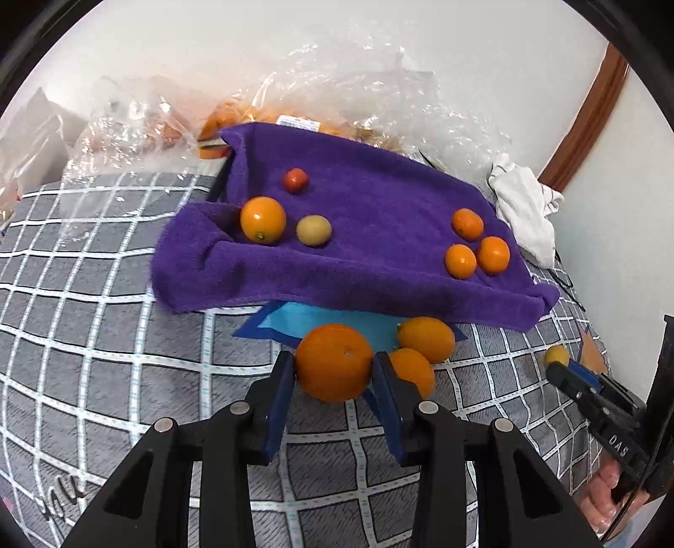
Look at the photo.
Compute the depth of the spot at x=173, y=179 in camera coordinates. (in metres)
0.196 metres
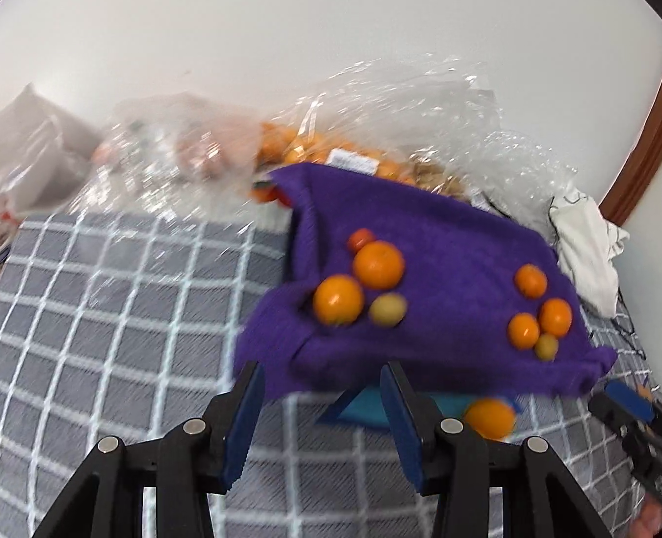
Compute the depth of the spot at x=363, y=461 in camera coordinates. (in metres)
0.156 metres
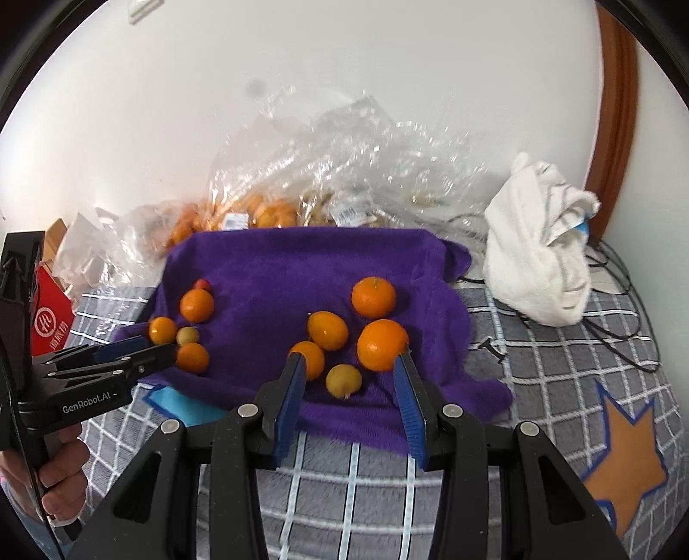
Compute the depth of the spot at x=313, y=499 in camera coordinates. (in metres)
0.150 metres
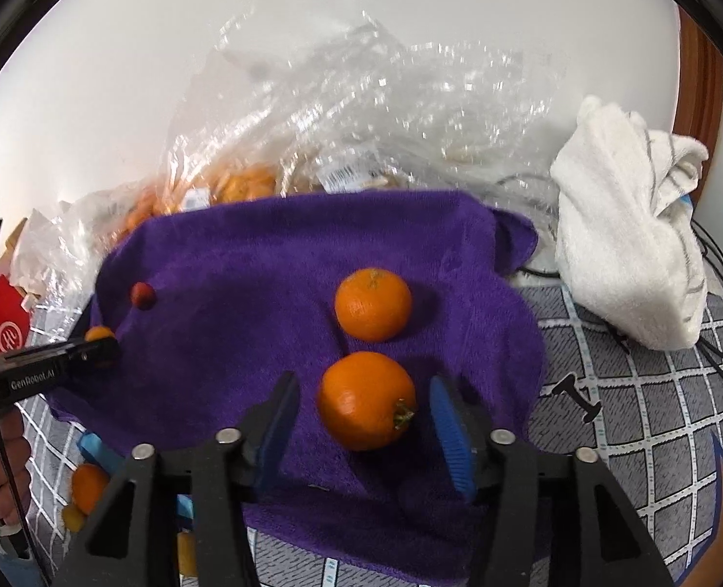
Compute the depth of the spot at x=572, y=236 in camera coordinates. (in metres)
0.152 metres
